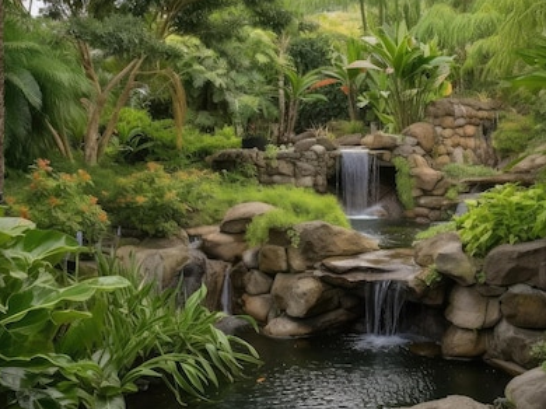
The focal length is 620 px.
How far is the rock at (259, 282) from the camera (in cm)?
688.5
